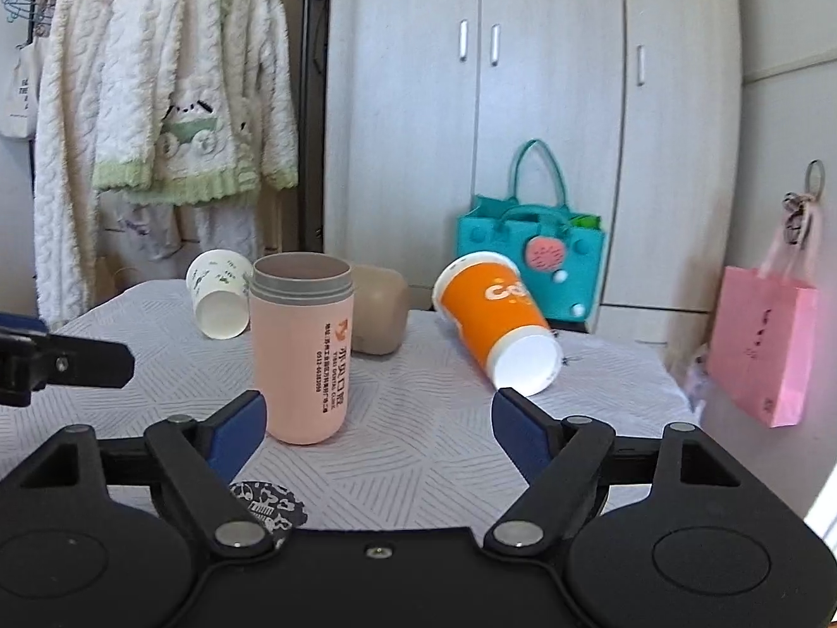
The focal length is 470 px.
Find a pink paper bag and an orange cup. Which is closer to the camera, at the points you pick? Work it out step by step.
Pink paper bag: at (767, 311), depth ≈ 68.8 cm
Orange cup: at (482, 291), depth ≈ 40.1 cm
Comparison: 40.1 < 68.8
Closer: orange cup
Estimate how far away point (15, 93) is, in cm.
101.0
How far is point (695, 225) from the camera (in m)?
0.981
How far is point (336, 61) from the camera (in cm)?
101.2
